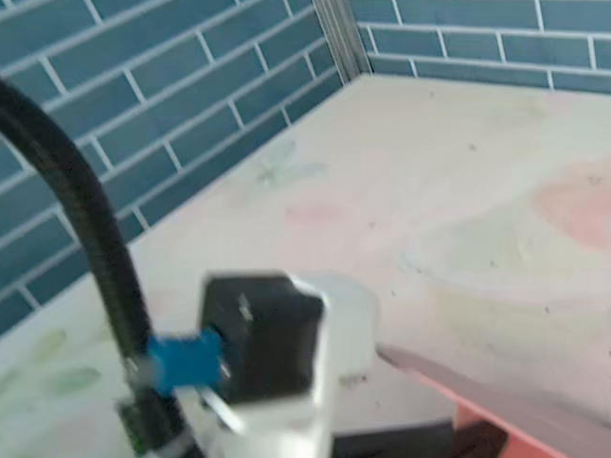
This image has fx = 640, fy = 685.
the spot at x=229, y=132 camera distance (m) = 0.869
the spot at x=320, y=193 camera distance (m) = 0.688
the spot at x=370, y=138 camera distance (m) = 0.746
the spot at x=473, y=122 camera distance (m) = 0.692
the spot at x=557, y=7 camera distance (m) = 0.660
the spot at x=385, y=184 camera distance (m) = 0.654
